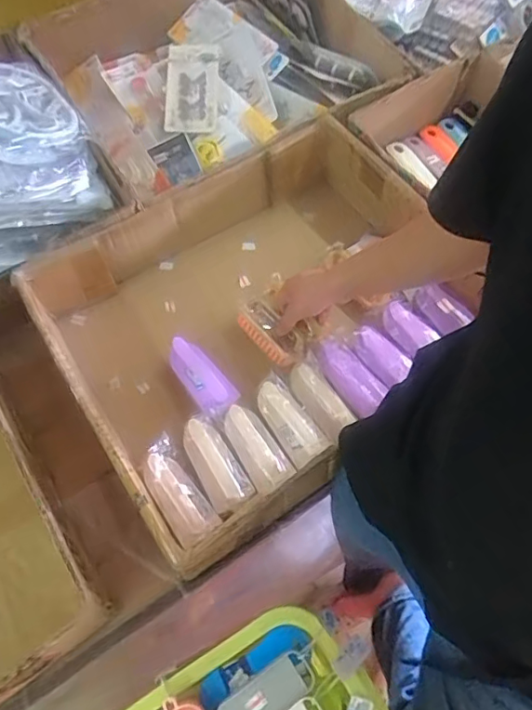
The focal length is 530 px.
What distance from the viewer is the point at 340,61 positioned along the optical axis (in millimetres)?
1016

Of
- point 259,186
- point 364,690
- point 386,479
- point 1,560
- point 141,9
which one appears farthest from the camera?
point 141,9

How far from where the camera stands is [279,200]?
3.210ft

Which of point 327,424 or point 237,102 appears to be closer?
point 327,424

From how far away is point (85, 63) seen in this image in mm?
1076

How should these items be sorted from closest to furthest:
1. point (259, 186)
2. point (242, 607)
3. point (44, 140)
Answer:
point (44, 140) → point (259, 186) → point (242, 607)

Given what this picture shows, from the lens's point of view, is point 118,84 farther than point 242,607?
No

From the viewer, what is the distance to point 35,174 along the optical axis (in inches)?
31.74

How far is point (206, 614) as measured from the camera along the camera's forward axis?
1.131m

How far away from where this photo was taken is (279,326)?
2.637ft

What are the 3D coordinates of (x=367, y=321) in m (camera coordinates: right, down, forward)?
(0.165, -0.054, 0.849)

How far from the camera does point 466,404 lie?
0.469m

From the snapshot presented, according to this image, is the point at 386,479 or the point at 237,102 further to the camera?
the point at 237,102

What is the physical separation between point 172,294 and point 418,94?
565mm

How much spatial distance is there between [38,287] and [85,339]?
0.145m

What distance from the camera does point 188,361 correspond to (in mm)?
806

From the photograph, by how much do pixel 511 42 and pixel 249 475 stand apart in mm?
925

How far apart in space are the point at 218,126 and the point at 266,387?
0.528m

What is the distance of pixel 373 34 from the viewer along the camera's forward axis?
1071 millimetres

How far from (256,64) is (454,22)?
17.22 inches

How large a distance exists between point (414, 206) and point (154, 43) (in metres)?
0.710

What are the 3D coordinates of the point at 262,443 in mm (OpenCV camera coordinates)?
(-4, 125, 738)

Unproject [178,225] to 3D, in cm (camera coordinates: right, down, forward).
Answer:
(-14.9, -22.0, 91.1)
